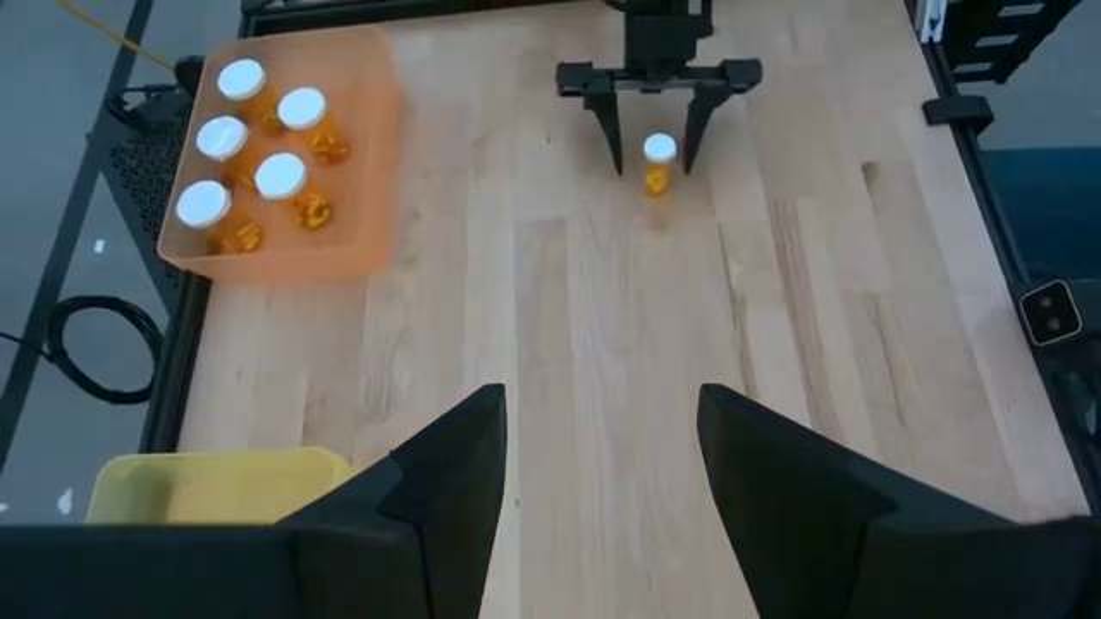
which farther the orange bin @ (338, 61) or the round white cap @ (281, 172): The orange bin.
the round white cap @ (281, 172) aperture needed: 4.6 centimeters.
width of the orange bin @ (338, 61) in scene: 19.3 centimeters.
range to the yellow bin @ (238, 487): 46.1 centimeters.
